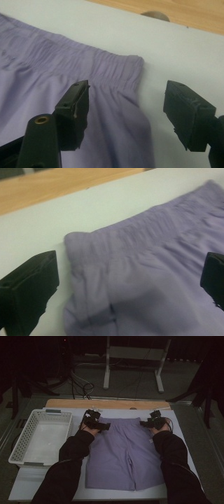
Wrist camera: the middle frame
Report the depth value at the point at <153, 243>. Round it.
17 cm

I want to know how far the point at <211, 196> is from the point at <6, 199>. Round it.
30 cm

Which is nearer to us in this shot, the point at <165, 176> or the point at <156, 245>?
The point at <156, 245>

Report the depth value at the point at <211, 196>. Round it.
22 cm

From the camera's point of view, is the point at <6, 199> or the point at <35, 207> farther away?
The point at <6, 199>

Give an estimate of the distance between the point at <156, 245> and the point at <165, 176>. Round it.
15 cm

